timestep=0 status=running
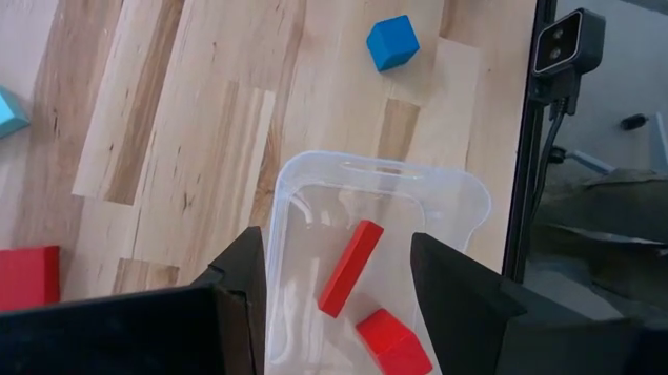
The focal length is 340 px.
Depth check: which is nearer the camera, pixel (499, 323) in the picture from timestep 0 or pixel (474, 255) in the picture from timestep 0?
pixel (499, 323) in the picture from timestep 0

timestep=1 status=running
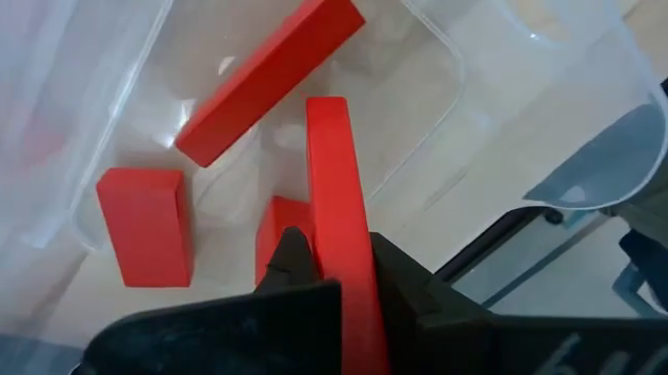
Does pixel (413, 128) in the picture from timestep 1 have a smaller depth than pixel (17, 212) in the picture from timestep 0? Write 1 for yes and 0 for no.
1

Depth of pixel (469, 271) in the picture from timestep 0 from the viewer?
roughly 7.7 centimetres

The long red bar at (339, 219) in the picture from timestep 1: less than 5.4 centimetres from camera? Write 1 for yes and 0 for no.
0

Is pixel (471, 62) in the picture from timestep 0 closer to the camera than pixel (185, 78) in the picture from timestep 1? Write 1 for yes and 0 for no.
0

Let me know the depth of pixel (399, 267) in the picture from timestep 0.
roughly 29.2 centimetres

